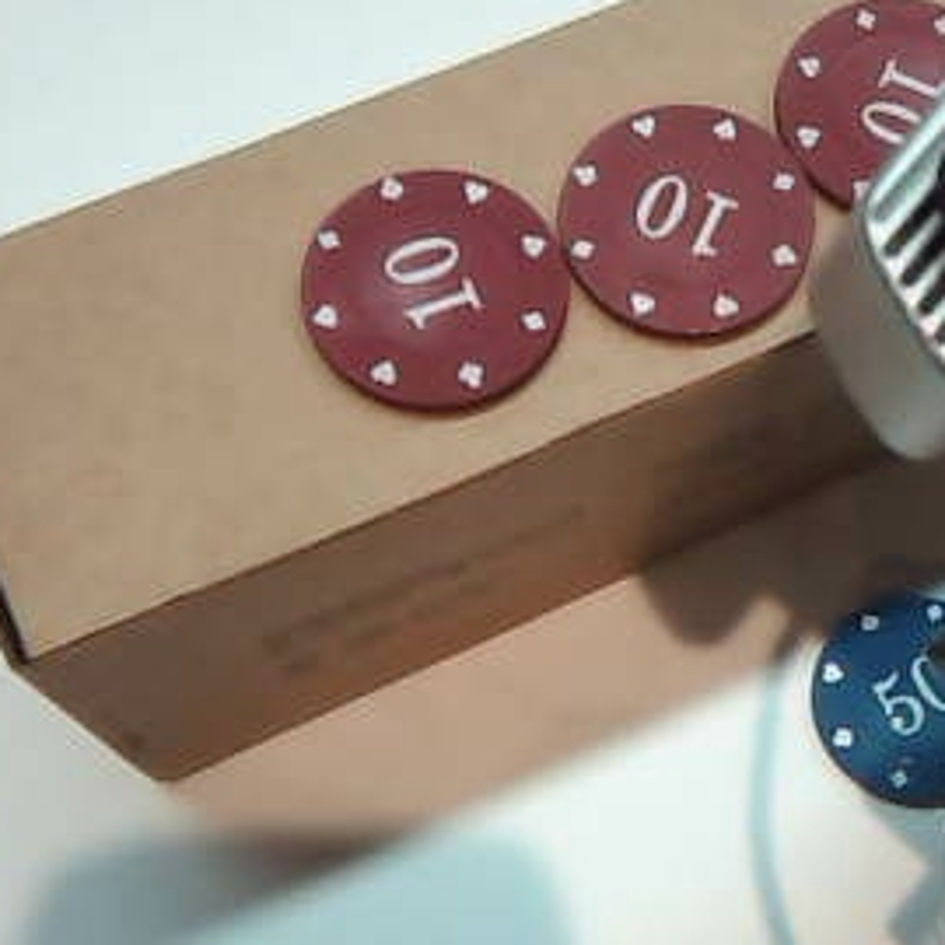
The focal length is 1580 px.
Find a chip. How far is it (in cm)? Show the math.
Location: (439, 288)
Edges: (317, 348), (551, 231)
Size in pixels = sqrt((551 - 317)^2 + (348 - 231)^2) = 262 px
Physical size ≈ 3.9 cm
Depth = focal length * physical size / size in pixels = 1580 * 3.9 / 262 = 23.5 cm
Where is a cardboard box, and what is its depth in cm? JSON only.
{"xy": [211, 544], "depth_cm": 22.3}
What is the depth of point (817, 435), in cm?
27.5
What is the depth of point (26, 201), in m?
0.31
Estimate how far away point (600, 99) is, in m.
0.25
